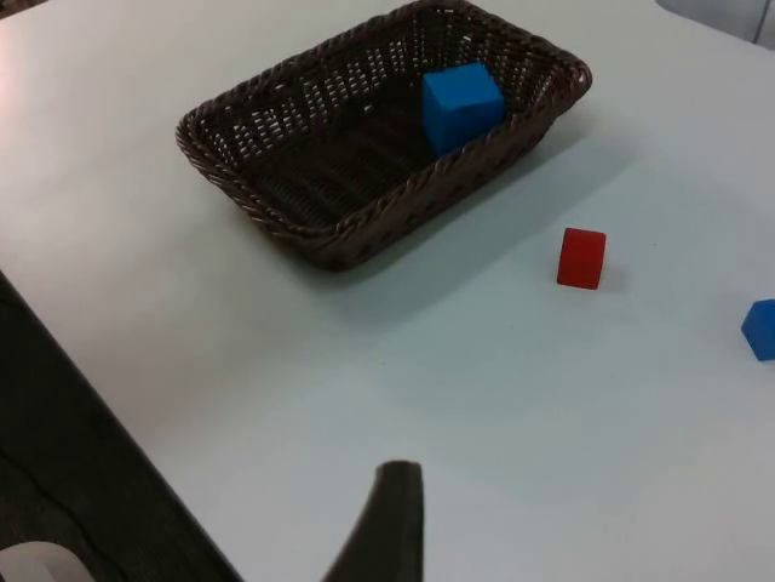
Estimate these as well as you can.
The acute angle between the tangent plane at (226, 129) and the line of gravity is 18 deg.
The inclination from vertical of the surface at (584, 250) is 81 deg.
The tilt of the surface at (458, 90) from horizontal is 2 deg.
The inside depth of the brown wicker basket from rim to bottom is 6cm.
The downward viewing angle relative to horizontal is 47 deg.
